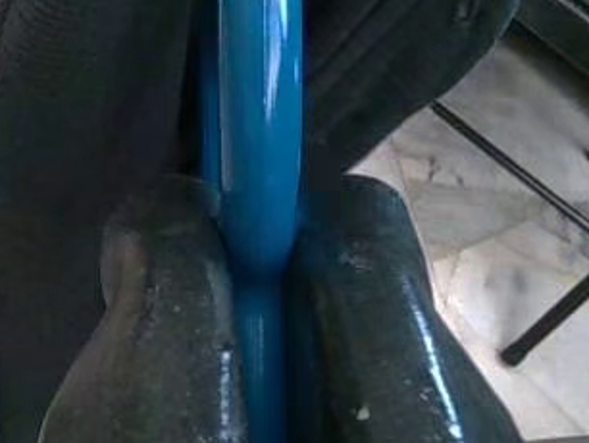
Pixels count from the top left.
How far off is point (x=478, y=332) from point (x=434, y=368)? I need it in cm. Leave out the unit. Answer: 94.0
Using depth, how far is point (x=578, y=255) from point (x=532, y=351)? I need it in cm. Leave out the unit. Answer: 19.3
What depth does the camera see point (x=532, y=351) at? I need it in cm. Leave out the unit. Answer: 99.3
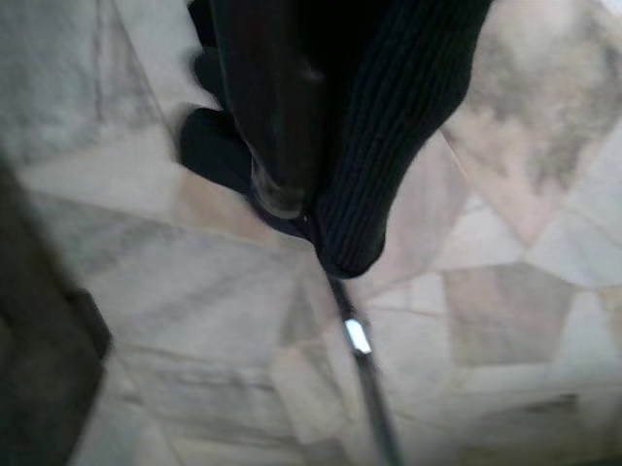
How far off is point (x=352, y=202) from point (x=497, y=51)? I need it in cm. Leave out the unit. Answer: 67.7
Using depth, how far is point (x=259, y=355) from point (x=395, y=361)? I need it in cm. Leave out the unit. Answer: 28.6
What depth does the camera see point (x=496, y=129) at? I need it in cm. Leave out the unit. Answer: 65.2
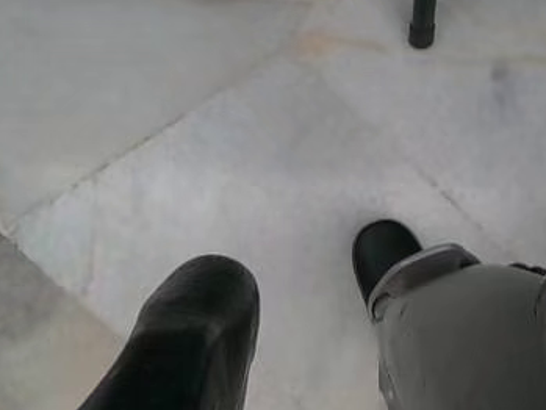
How far off is point (x=240, y=116) from point (x=35, y=348)? I need it in cm. Leave out the unit. Answer: 29.8
Using depth, how far is point (x=294, y=50) from point (x=319, y=165)? I need it in cm. Leave out the unit. Answer: 10.9
What depth does the camera see point (x=241, y=193) at? I need it in cm. Leave out the unit. Answer: 60.6
